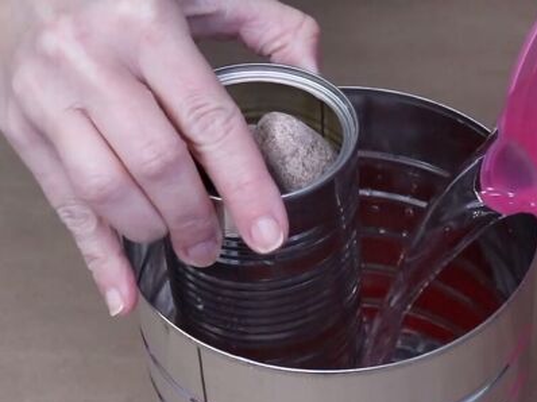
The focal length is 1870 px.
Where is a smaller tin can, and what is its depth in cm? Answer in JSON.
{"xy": [309, 259], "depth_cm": 71.1}
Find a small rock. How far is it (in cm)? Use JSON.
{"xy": [292, 150], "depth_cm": 69.4}
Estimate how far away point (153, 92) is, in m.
0.642
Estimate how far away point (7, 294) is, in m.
0.904
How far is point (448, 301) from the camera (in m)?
0.854
